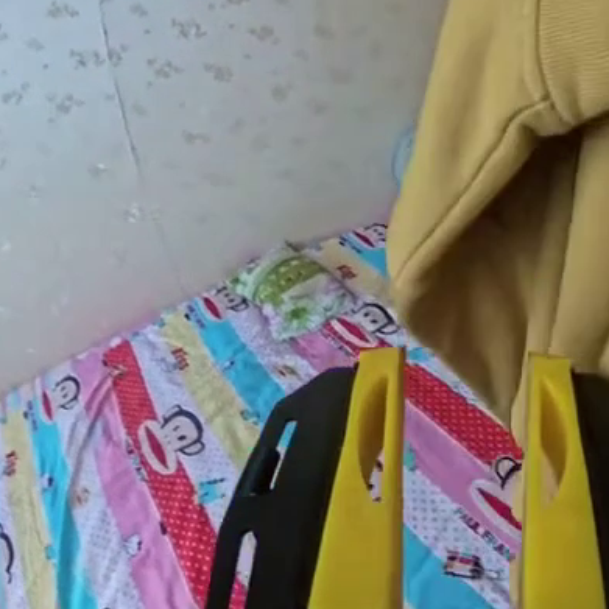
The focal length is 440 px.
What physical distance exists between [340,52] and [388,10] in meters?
0.285

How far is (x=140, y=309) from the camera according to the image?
1.886 m

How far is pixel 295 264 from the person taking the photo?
183.3cm

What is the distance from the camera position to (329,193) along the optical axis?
2006 millimetres

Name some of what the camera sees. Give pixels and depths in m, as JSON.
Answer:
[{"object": "bed", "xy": [133, 472], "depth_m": 1.278}]

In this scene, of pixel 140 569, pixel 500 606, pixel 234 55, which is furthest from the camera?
pixel 234 55

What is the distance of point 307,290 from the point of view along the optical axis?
171.3cm

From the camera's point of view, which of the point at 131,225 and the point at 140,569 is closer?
the point at 140,569

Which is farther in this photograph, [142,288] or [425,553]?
[142,288]

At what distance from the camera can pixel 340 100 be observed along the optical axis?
1.819 metres

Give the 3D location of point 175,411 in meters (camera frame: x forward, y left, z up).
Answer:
(1.439, 0.436, -0.332)

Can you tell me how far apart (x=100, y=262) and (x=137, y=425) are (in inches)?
26.69

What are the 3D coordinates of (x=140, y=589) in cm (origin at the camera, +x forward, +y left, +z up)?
(97.0, 46.8, -67.2)

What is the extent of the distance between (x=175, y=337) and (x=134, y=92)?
0.907m

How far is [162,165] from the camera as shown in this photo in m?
1.676

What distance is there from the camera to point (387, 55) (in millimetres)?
1781

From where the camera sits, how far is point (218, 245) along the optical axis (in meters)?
1.913

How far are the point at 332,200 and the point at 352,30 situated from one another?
0.748 meters
